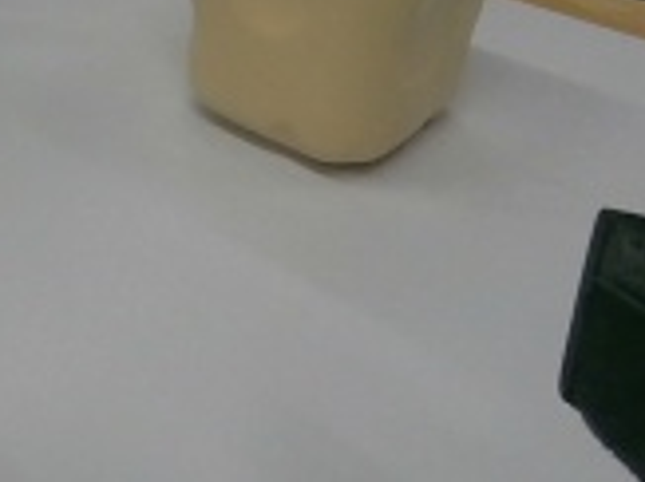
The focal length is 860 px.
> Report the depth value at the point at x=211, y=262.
26.2 cm
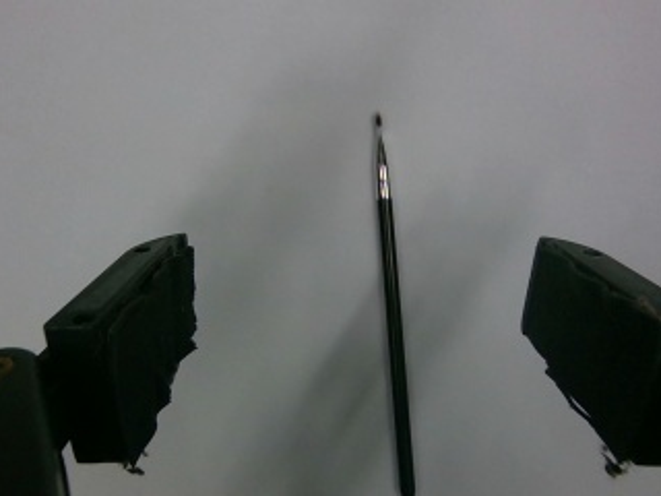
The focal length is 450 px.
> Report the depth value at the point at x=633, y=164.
17.3 cm
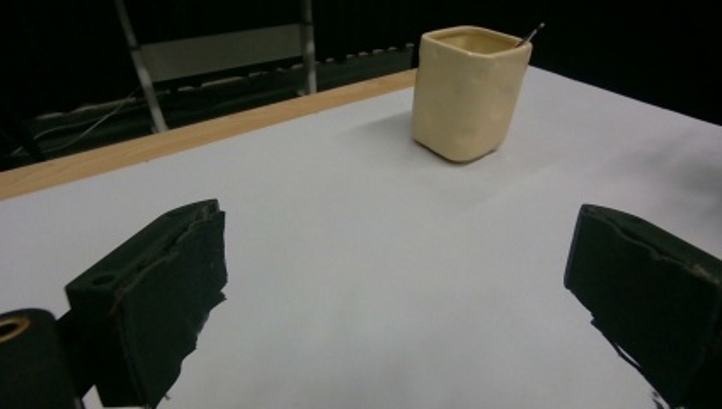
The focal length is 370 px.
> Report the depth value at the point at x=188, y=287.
7.4 cm
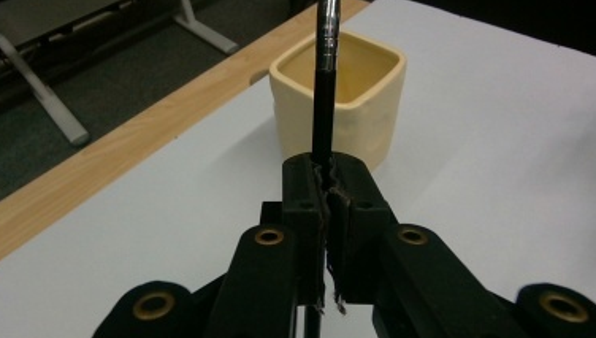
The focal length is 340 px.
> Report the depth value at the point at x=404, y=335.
6.8 cm
